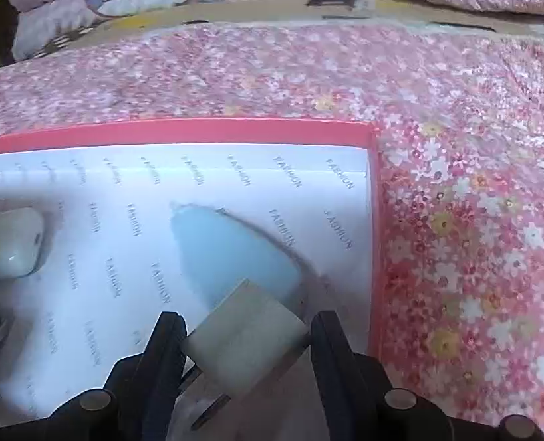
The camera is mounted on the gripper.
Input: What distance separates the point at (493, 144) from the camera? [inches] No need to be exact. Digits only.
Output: 10
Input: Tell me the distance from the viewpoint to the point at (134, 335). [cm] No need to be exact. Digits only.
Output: 17
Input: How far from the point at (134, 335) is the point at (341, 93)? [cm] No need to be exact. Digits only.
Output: 21
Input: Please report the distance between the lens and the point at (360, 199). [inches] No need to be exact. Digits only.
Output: 8
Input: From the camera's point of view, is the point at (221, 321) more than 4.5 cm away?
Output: Yes.
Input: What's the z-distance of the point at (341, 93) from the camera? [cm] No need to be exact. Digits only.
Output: 28
